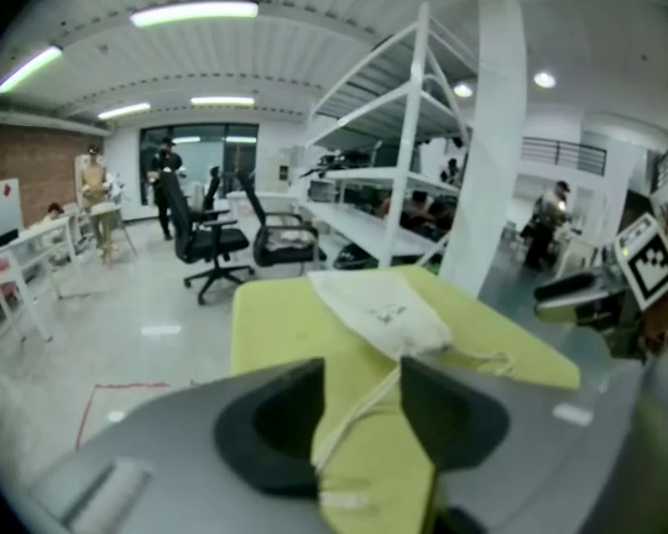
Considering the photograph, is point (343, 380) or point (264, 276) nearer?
point (343, 380)

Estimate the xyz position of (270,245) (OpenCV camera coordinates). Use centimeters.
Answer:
(-44.9, -15.1, 129.1)

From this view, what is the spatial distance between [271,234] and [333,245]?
1228 mm

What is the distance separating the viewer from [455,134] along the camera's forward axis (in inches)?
36.88

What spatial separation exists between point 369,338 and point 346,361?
53mm

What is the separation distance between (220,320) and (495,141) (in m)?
2.038

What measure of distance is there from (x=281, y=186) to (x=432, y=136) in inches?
173.64

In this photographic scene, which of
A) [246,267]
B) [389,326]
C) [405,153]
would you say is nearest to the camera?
[389,326]

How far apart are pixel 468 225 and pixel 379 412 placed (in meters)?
1.054

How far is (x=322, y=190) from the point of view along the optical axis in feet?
17.074

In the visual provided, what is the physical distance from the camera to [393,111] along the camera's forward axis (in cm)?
91.0

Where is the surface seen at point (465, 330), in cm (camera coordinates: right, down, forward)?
(29.2, 14.5, 34.1)

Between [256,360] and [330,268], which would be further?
[330,268]

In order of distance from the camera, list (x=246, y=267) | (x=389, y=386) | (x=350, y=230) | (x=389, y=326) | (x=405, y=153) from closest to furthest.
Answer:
(x=389, y=386), (x=389, y=326), (x=405, y=153), (x=350, y=230), (x=246, y=267)

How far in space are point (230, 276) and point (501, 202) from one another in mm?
2030

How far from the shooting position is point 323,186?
5150 mm

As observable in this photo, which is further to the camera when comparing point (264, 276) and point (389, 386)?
point (264, 276)

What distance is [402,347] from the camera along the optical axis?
27.3cm

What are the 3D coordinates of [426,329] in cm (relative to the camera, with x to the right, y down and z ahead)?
(16.9, 11.8, 30.9)

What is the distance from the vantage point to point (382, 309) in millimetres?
366

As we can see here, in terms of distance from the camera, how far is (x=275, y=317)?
1.187 ft

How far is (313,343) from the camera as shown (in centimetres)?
31.0

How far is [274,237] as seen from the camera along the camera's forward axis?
1.329 metres
